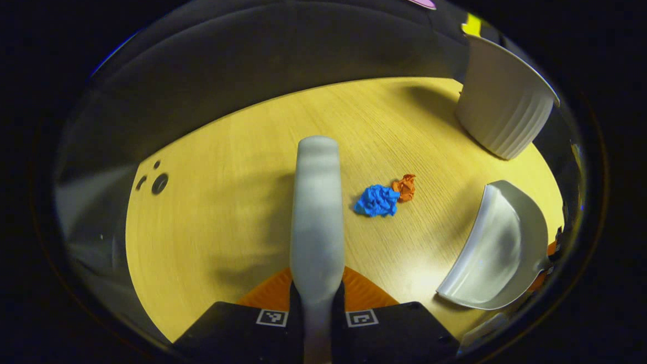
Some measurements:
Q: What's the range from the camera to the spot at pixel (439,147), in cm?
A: 23.0cm
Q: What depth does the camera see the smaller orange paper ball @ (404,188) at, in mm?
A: 190mm
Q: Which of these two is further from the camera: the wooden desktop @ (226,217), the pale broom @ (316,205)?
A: The wooden desktop
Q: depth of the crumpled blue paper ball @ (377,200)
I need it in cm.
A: 17.8cm
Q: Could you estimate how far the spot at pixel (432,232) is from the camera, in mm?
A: 166mm
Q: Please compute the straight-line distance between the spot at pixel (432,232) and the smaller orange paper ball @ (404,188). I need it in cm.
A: 6.8cm
